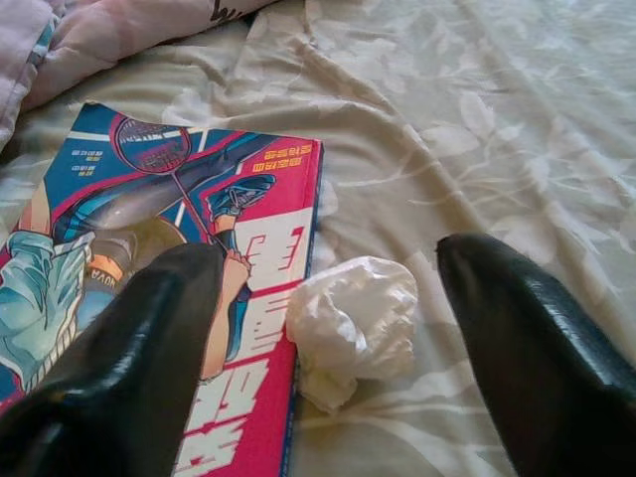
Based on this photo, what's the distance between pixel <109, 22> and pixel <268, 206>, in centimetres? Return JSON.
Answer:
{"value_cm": 18.3}
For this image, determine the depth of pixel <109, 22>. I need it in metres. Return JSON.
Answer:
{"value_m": 0.273}
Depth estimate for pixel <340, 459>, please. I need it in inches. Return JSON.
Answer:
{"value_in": 6.6}
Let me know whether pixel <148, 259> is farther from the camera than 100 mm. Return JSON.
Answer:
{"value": true}
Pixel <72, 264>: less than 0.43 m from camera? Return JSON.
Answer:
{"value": true}
